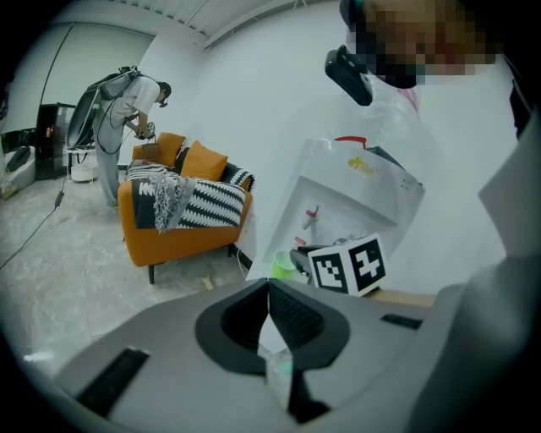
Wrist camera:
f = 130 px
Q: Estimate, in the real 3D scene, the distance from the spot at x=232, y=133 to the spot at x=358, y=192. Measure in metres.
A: Approximately 1.020 m.
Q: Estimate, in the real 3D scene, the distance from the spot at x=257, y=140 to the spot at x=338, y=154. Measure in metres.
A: Approximately 0.674 m.
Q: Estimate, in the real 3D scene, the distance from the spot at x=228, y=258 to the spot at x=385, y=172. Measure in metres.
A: Approximately 0.982 m.
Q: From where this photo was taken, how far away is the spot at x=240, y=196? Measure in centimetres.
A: Approximately 69.0 cm.
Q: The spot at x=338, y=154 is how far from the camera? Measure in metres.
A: Approximately 0.242 m.
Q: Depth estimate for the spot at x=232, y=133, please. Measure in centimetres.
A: Approximately 88.6 cm.
